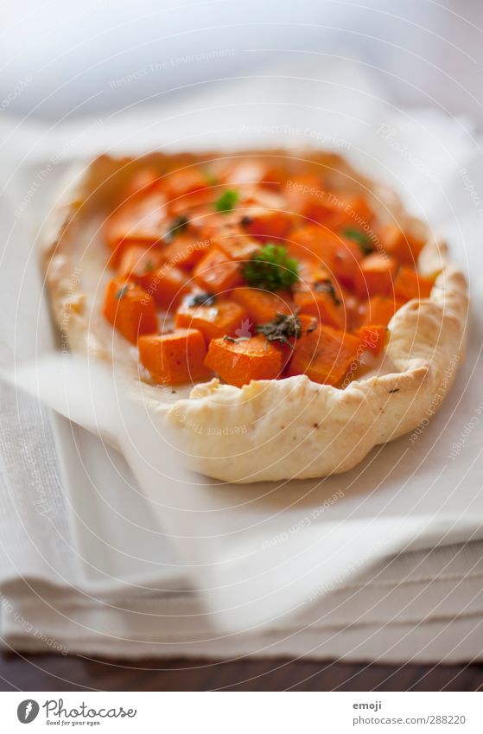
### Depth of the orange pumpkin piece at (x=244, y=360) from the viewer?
0.327 meters

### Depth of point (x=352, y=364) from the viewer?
0.336 meters

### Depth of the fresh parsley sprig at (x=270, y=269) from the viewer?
0.356 meters

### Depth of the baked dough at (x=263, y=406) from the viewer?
0.310 meters

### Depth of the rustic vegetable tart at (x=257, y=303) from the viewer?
0.349 meters

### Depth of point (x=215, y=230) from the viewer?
0.380 meters

